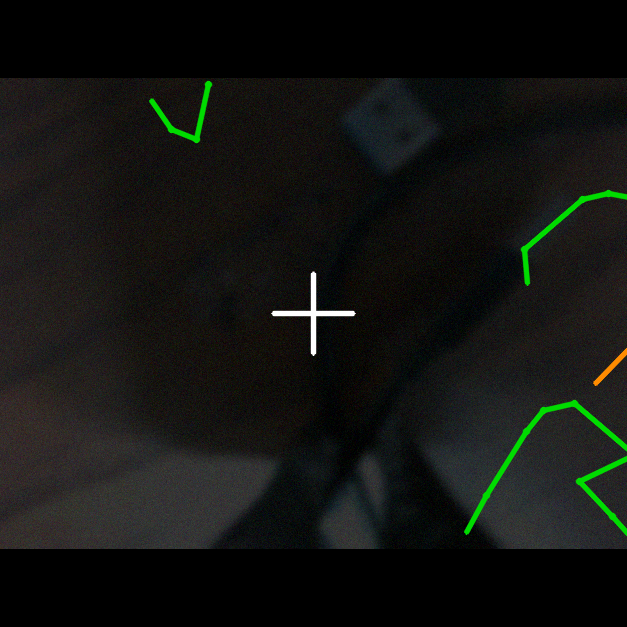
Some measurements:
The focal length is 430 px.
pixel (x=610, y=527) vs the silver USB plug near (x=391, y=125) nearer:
The silver USB plug near (x=391, y=125).
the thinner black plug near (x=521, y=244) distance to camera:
8.8 centimetres.
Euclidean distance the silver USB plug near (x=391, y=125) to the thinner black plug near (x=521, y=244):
3.7 centimetres.
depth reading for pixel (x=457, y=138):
8.2 centimetres.
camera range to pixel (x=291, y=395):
9.8 centimetres.
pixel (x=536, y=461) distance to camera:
10.1 centimetres.
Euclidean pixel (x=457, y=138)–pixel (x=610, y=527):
10.7 centimetres.
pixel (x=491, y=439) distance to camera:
10.0 centimetres.
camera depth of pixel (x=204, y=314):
9.4 centimetres.
